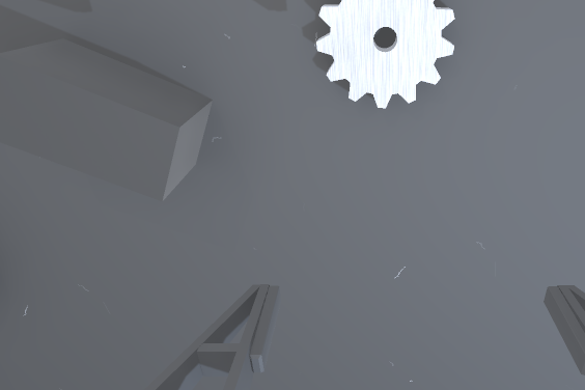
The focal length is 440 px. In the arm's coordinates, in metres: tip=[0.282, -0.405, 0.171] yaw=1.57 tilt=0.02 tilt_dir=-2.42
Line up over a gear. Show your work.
Gear: pixel (379, 11)
Going straight down, the gripper lands at: (392, 131)
Error right in the picture ≈ -0.007 m
Error up in the picture ≈ 0.048 m
Picture right, in the arm's axes = (cos(yaw), sin(yaw)) = (cos(1.57), sin(1.57)) = (0.001, 1.000)
Picture up, in the arm's axes = (-sin(yaw), cos(yaw)) = (-1.000, 0.001)
Move = error right · picture right + error up · picture up = -0.007 · (0.001, 1.000) + 0.048 · (-1.000, 0.001) = (-0.048, -0.007) m
New position = tip + move = (0.282, -0.405) + (-0.048, -0.007) = (0.234, -0.412) m
Length of the move = √((-0.048)² + (-0.007)²) = 0.049 m
Lined up before the move (within 0.02 m)? 0.049 ≥ 0.02, so no
